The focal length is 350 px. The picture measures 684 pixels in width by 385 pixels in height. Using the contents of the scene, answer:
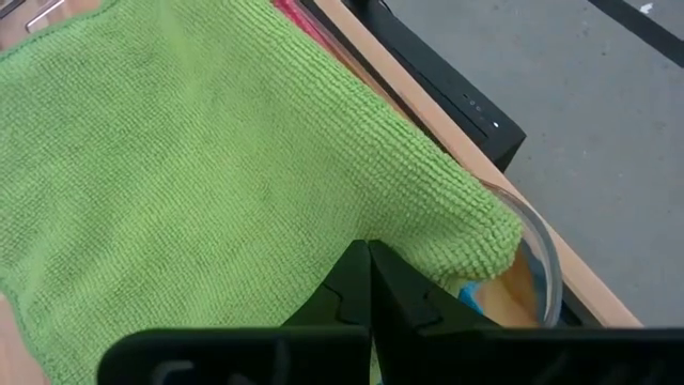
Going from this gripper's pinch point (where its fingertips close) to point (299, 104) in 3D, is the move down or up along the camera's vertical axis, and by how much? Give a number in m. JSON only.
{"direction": "up", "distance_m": 0.054}

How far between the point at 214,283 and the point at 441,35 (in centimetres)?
127.3

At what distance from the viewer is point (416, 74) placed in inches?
25.58

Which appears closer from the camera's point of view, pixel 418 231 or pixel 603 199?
pixel 418 231

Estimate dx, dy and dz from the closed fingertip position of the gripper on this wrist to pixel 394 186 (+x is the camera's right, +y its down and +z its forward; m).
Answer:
(0.007, -0.021, 0.005)

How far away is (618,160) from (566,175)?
0.15 meters

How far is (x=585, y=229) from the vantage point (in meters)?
0.94

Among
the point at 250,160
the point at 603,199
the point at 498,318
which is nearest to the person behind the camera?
the point at 250,160

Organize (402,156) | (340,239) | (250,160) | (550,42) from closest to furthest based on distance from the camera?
(402,156) → (340,239) → (250,160) → (550,42)

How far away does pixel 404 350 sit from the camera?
0.07 meters

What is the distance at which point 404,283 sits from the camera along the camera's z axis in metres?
0.07

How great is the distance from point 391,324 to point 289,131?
93 mm

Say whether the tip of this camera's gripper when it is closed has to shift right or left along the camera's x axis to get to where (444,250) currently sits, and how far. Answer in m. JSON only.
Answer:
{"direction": "right", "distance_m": 0.020}

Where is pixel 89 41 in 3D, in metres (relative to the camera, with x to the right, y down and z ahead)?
(-0.132, -0.080, 0.179)

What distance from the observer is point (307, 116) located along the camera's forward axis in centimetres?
13.5

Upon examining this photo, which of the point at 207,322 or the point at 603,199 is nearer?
the point at 207,322

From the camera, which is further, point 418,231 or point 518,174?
point 518,174

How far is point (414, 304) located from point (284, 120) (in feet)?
0.33

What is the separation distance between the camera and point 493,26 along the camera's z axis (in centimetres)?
118.1

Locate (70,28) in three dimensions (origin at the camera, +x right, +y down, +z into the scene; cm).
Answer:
(-14.4, -8.9, 18.3)

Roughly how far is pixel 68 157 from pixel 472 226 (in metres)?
0.20

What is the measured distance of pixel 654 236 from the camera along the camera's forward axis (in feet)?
2.97

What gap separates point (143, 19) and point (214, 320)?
15.6 cm

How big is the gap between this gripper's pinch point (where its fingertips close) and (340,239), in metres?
0.03

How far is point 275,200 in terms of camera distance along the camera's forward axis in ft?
0.50

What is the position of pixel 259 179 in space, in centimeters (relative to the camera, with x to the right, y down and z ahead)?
(-3.7, -0.7, 15.6)

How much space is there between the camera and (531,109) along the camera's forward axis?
1.07 meters
